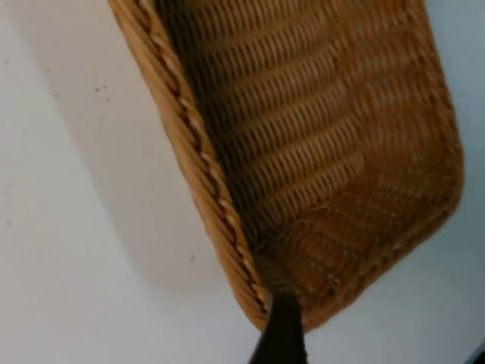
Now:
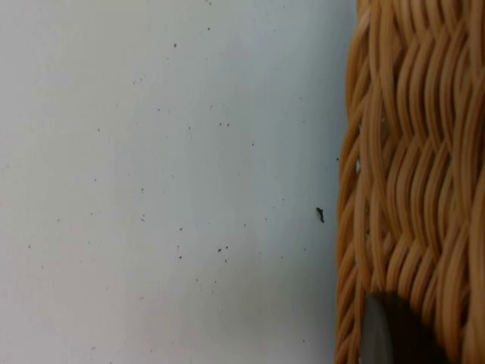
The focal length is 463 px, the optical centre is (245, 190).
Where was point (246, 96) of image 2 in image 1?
out of view
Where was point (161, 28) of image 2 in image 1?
out of view
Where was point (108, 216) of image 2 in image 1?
out of view
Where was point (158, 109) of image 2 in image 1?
out of view
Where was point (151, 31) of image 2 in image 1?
out of view
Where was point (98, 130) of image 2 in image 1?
out of view
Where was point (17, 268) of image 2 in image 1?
out of view
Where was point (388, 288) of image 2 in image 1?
moved
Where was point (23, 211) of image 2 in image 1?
out of view
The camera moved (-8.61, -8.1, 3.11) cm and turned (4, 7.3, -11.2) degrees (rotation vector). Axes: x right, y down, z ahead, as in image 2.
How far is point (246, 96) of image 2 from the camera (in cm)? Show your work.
Match in image 1: out of view, so can't triangulate
Depth ≈ 20.4 cm
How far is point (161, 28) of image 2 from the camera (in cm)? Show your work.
Match in image 1: out of view, so can't triangulate
Depth ≈ 17.9 cm
